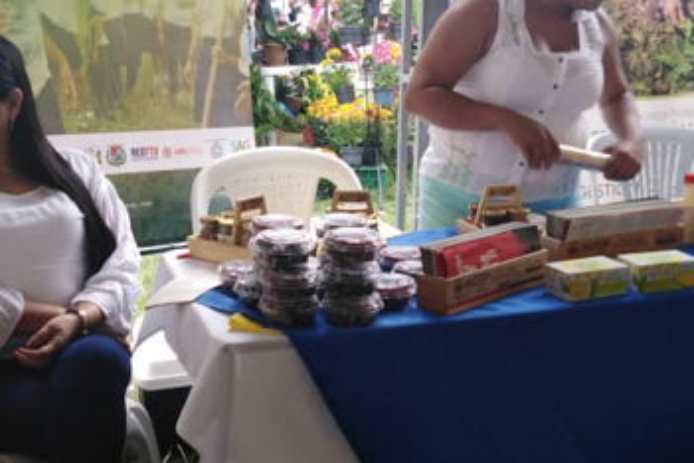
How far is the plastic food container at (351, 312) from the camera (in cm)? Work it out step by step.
Opposite edges: (322, 312), (381, 307)
Actual span ≈ 9.4 cm
Apparent span = √((381 − 322)² + (312 − 307)²) = 59 px
Focal length ≈ 950 px
Distance = focal length × actual span / apparent span = 950 × 9.4 / 59 = 151.4 cm
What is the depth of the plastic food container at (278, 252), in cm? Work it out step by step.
Opposite edges: (251, 247), (314, 247)
Actual span ≈ 10.0 cm
Apparent span = 314 − 251 = 63 px
Distance = focal length × actual span / apparent span = 950 × 10.0 / 63 = 150.8 cm
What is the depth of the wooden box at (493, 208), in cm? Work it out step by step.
Opposite edges: (456, 223), (529, 211)
Actual span ≈ 14.9 cm
Apparent span = √((529 − 456)² + (223 − 211)²) = 74 px
Distance = focal length × actual span / apparent span = 950 × 14.9 / 74 = 191.3 cm
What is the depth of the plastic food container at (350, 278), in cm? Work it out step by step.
Opposite edges: (320, 279), (378, 277)
Actual span ≈ 9.2 cm
Apparent span = √((378 − 320)² + (279 − 277)²) = 58 px
Distance = focal length × actual span / apparent span = 950 × 9.2 / 58 = 150.7 cm
